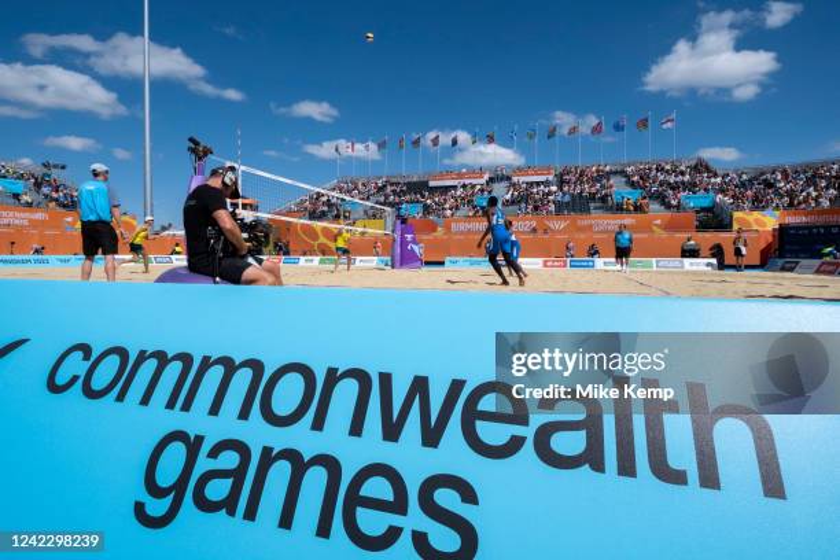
Operator: Straight-line distance, the black t-shirt at (201,223) to the cameraman at (221,218), in feet? A rough figure will do. Leave out the unit.
Robot: 1
Operator: what is distance of the cameraman at (221,218) to the camera
Answer in feet. A rough figure will do. Leave out the unit.
Robot: 15
Operator: what depth is the black t-shirt at (201,223) at
Answer in feet. A rough figure will do. Leave out the unit.
Robot: 15
Operator: how far away is pixel (448,315) from the camera in this shot
Answer in feet. A rough figure will do. Leave out the unit.
Robot: 10
Operator: What's the z-distance of pixel (755,335) from the camera, in feet? A rough figure will do. Leave out the unit.
Robot: 9
Operator: Checking: how far is pixel (483,471) from my camera right now, in feet? A rough figure will do. Leave out the unit.
Robot: 9
Operator: Check: pixel (387,448) nearer than 20 feet to camera? (Y/N)
Robot: Y.
Operator: Now find how far pixel (448,315) is from pixel (755,335). Answer in feet. A rough figure will do. Leave out the unit.
Robot: 6
